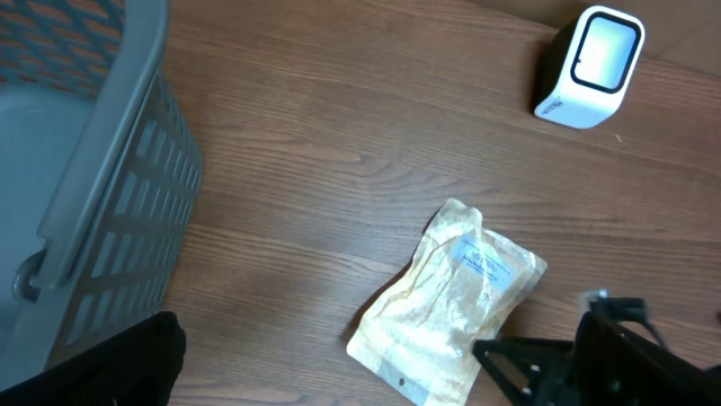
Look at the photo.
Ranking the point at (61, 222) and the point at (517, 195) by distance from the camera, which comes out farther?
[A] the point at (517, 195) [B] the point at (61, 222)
[A]
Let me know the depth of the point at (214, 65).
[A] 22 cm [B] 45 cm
[B]
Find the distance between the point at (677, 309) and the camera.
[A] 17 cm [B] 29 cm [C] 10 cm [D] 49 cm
[D]
